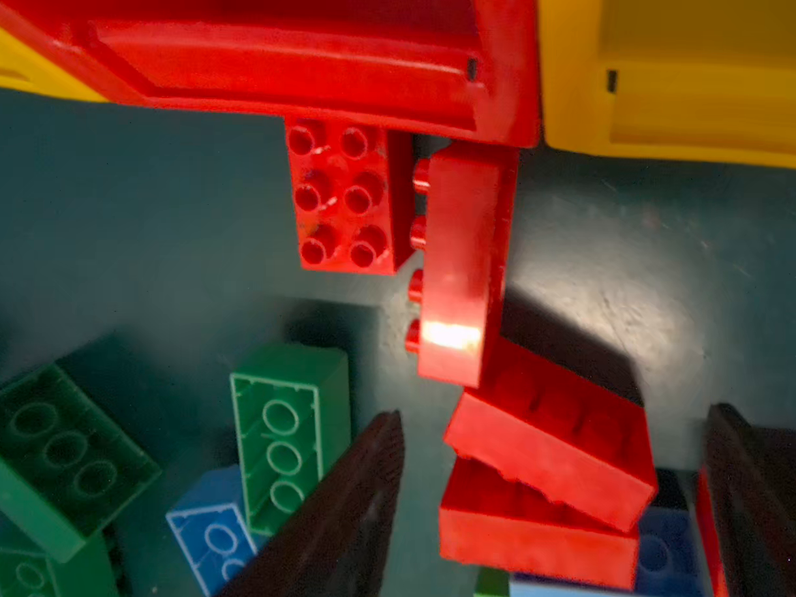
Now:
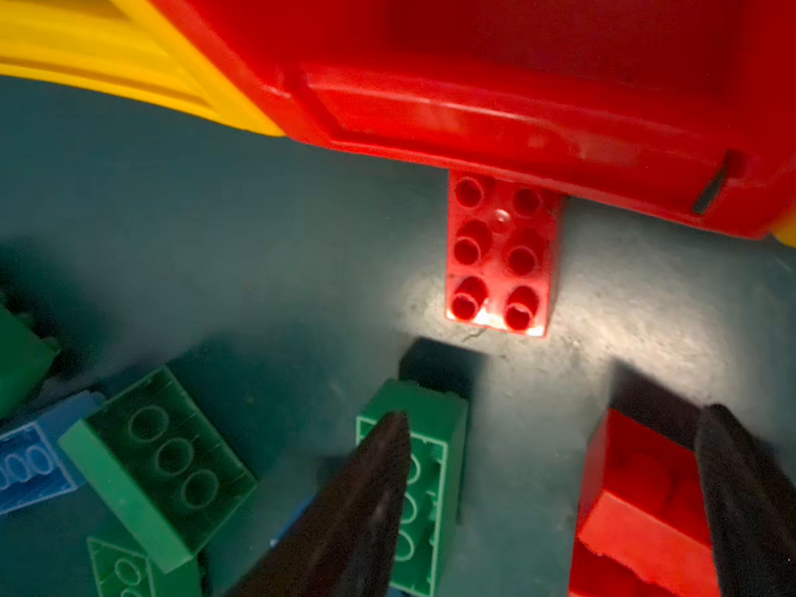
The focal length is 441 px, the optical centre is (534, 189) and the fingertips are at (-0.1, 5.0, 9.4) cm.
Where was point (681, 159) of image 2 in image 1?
[433, 72]
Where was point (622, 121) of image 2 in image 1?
[377, 44]
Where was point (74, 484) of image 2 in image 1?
out of view
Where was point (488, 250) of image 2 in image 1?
[328, 194]
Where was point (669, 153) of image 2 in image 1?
[420, 67]
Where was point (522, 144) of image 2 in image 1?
[308, 79]
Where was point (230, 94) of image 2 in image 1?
[31, 58]
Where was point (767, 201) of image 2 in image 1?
[507, 102]
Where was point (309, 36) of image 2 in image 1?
out of view
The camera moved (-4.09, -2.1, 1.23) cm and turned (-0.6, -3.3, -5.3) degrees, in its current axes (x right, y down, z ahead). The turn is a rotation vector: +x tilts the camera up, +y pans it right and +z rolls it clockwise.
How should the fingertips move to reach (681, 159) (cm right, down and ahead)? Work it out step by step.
In image 1: (433, 72)
Lens distortion: small
With the camera's turn undone = (433, 72) rotated by (0.6, 3.3, 5.3) degrees = (470, 61)
Disparity in x = 470 - 681 = -211 px
Pixels from centre = 470 - 534 = -64 px
Depth = (focal length · move right - pixels from centre · move ahead) / disparity = (441 · (-4.09) - (-64) · 1.23) / (-211) = (-1803.69 - (-78.72)) / (-211) = -1724.97 / (-211) = 8.2 cm
Right of the camera = (x - centre x) · depth / focal length = (681 - 534) · 8.2 / 441 = 2.7 cm
Down from the camera = (y - centre y) · depth / focal length = (159 - 189) · 8.2 / 441 = -0.6 cm
From the fingertips = (right, down, depth) - fingertips = (2.7, -0.6, 8.2) - (-0.1, 5.0, 9.4) = (2.8, -5.6, -1.2) cm
If I closed now, would that point be between the fingertips? no
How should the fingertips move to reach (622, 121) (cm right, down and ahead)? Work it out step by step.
In image 1: (377, 44)
Lens distortion: small
With the camera's turn undone = (377, 44) rotated by (0.6, 3.3, 5.3) degrees = (418, 29)
Disparity in x = 418 - 622 = -204 px
Pixels from centre = 418 - 534 = -116 px
Depth = (focal length · move right - pixels from centre · move ahead) / disparity = (441 · (-4.09) - (-116) · 1.23) / (-204) = (-1803.69 - (-142.68)) / (-204) = -1661.01 / (-204) = 8.1 cm
Right of the camera = (x - centre x) · depth / focal length = (622 - 534) · 8.1 / 441 = 1.6 cm
Down from the camera = (y - centre y) · depth / focal length = (121 - 189) · 8.1 / 441 = -1.2 cm
From the fingertips = (right, down, depth) - fingertips = (1.6, -1.2, 8.1) - (-0.1, 5.0, 9.4) = (1.7, -6.2, -1.3) cm
If I closed now, would that point be between the fingertips? no
